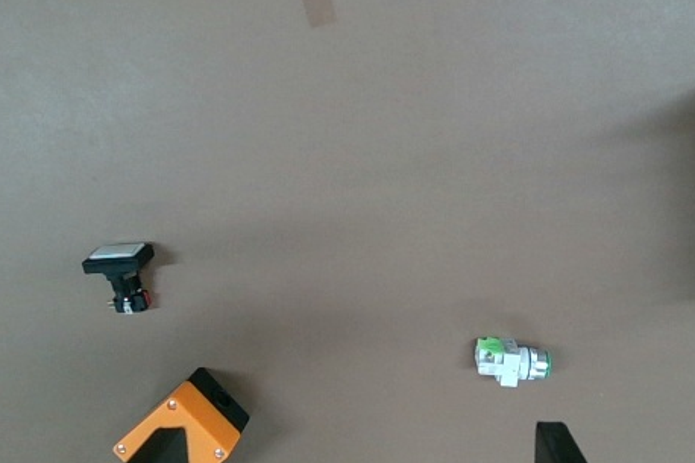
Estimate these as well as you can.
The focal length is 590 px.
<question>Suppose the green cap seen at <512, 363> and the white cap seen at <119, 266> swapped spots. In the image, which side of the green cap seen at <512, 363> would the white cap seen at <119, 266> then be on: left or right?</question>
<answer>right</answer>
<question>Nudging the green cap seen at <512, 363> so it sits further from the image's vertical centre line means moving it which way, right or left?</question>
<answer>right</answer>
